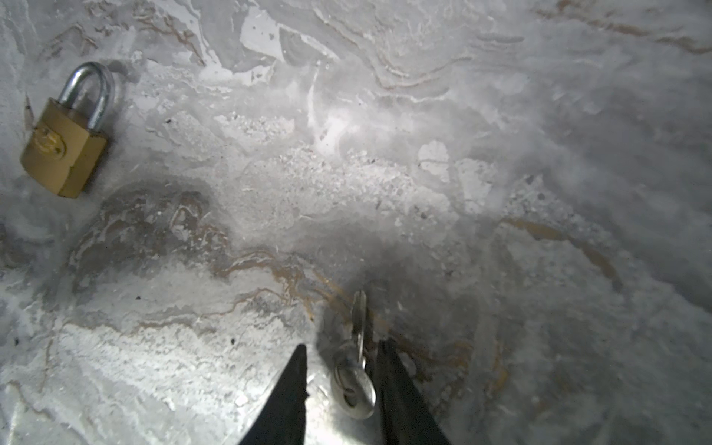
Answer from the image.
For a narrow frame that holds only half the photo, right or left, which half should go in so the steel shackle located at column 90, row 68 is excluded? right
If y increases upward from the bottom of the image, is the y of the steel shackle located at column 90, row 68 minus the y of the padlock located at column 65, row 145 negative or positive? positive
